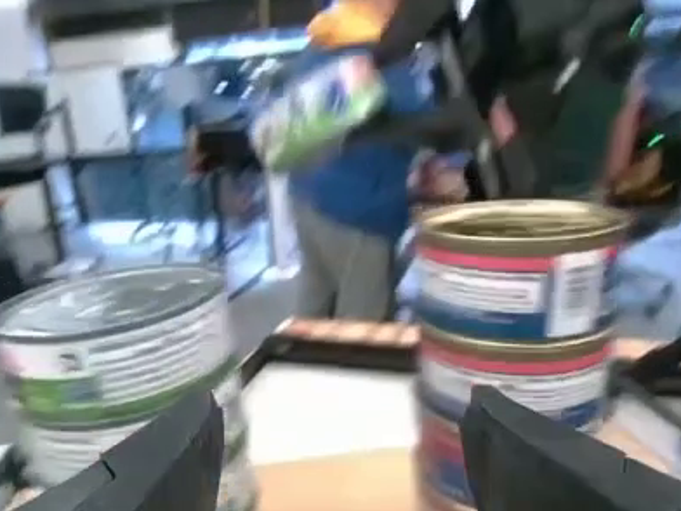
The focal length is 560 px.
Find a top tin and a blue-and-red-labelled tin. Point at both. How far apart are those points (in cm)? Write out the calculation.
Top tin: at (544, 233), depth ~ 20.7 cm
Blue-and-red-labelled tin: at (516, 254), depth ~ 20.3 cm
Offset across the image ~ 1.4 cm
Depth offset = 20.7 - 20.3 = 0.4 cm
Straight-line distance = sqrt(offset across the image**2 + depth offset**2) = sqrt(1.4**2 + 0.4**2) = 1.5 cm
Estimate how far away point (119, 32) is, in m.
4.559
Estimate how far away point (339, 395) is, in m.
0.769
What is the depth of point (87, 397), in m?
0.175
